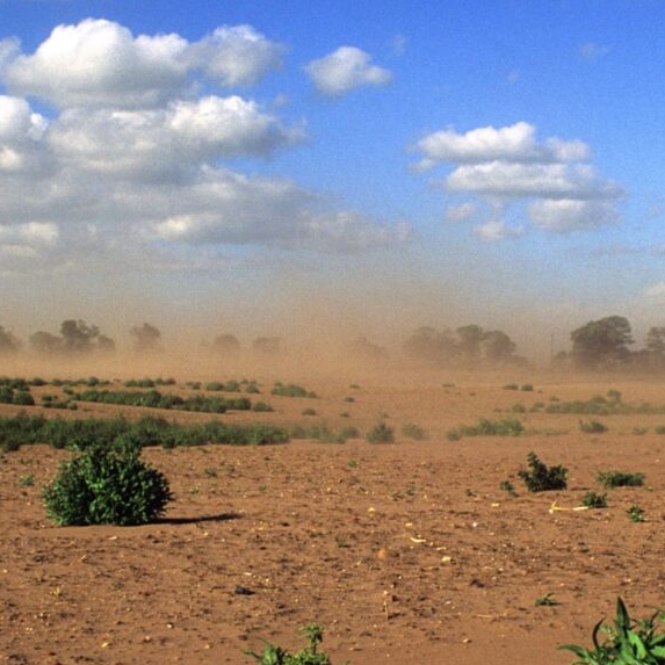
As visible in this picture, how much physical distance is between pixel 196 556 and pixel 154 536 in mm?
1386

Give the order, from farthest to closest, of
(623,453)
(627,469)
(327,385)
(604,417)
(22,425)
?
(327,385)
(604,417)
(22,425)
(623,453)
(627,469)

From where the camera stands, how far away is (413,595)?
9834 millimetres

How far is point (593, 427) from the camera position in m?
39.0

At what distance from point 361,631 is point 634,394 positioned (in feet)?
214

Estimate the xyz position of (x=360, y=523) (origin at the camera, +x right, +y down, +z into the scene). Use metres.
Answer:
(0.34, 2.34, 14.26)

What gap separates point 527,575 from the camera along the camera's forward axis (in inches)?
419

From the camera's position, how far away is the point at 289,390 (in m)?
63.9

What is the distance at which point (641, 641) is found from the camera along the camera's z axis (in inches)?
174

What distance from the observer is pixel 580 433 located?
37868 millimetres

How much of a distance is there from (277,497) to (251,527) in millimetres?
3834

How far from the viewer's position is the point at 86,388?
198 ft

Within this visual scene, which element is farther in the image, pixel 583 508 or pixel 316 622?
pixel 583 508

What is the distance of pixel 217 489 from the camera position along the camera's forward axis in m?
19.4

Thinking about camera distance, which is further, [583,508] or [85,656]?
[583,508]

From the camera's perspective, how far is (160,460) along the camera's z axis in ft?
83.6

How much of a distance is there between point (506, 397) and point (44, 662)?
5765 cm

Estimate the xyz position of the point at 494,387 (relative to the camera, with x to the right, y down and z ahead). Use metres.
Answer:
(10.72, 3.61, 76.56)

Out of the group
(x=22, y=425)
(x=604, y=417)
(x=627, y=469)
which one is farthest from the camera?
(x=604, y=417)

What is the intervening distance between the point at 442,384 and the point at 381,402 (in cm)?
1856

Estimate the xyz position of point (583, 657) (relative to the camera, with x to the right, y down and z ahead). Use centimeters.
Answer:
(99, 129, 460)

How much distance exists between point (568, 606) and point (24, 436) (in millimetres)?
23543

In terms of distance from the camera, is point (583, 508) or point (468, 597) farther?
point (583, 508)
